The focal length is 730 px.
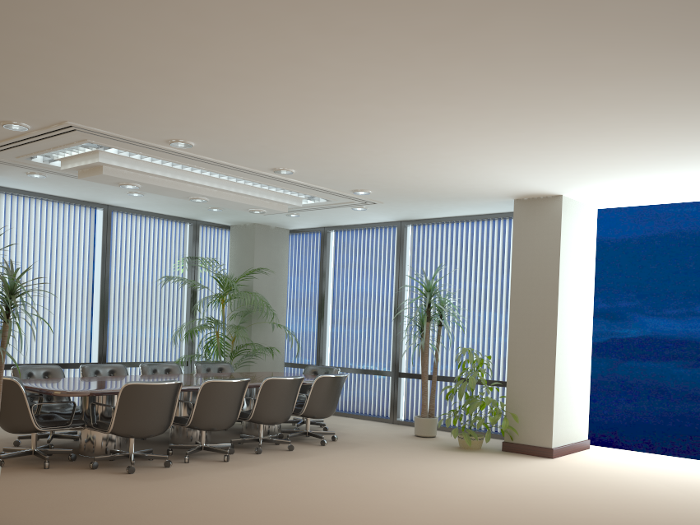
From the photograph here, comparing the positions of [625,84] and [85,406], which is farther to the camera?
[85,406]

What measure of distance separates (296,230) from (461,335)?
152 inches

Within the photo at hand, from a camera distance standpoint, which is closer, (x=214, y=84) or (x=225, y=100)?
(x=214, y=84)

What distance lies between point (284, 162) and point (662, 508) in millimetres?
4679

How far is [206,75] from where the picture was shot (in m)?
4.86

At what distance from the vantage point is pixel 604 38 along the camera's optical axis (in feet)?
13.5

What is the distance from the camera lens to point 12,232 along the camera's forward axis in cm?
937

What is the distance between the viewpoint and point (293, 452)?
26.1 ft

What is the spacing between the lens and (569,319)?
28.6 ft

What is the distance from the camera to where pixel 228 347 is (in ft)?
37.1

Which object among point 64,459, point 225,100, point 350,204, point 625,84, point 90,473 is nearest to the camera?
point 625,84

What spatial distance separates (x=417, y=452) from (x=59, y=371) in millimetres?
4241

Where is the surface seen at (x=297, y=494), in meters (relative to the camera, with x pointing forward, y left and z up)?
(5.93, 0.44, -1.95)

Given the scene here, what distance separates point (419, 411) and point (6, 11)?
26.3ft

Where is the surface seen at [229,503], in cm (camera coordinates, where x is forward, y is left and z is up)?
(555, 95, -190)

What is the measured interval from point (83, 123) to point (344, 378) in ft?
13.9

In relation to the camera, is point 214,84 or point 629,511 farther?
point 629,511

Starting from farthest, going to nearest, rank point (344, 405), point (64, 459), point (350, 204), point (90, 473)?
1. point (344, 405)
2. point (350, 204)
3. point (64, 459)
4. point (90, 473)

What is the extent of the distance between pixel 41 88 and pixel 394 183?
4010 mm

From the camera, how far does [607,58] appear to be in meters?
4.39

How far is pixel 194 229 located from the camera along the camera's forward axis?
38.0ft

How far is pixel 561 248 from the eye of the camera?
8.53 m

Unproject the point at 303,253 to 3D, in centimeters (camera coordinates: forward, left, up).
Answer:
(1240, 80, 15)
